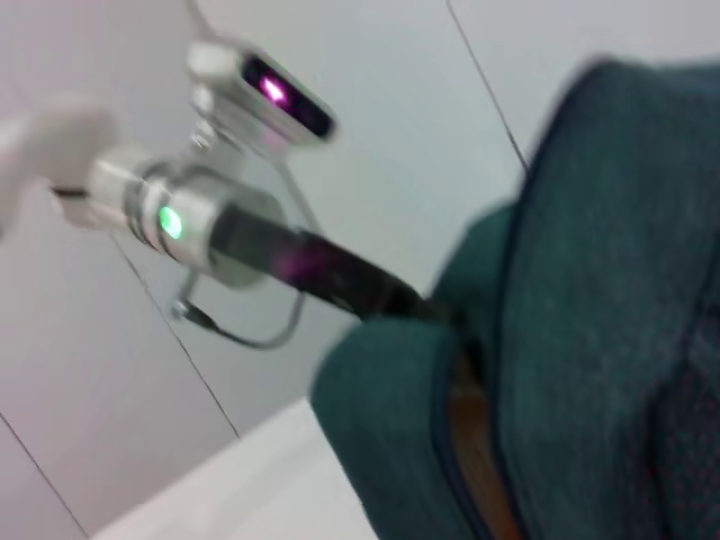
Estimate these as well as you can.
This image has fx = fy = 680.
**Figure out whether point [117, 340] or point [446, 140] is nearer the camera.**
It's point [446, 140].

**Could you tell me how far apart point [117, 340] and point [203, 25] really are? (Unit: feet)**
They're about 2.2 feet apart.

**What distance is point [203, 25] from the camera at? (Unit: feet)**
4.6 feet or so.

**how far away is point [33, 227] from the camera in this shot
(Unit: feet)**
Looks like 4.4 feet.

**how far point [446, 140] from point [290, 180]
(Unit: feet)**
Best guess: 2.0 feet.

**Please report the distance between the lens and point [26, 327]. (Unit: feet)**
Maybe 4.4 feet.

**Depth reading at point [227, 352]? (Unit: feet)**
Maybe 4.7 feet.

